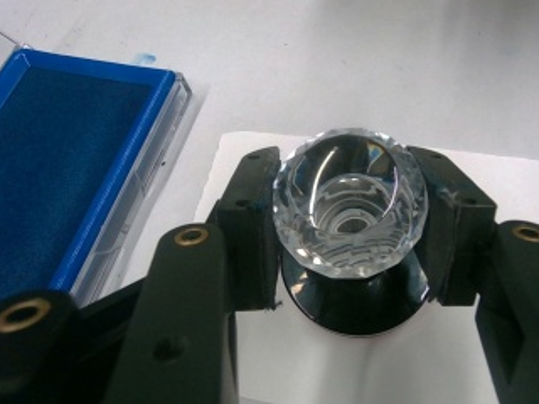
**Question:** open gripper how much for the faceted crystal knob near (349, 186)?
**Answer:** 4 cm

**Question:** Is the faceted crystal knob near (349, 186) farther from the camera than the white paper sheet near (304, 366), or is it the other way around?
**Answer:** the white paper sheet

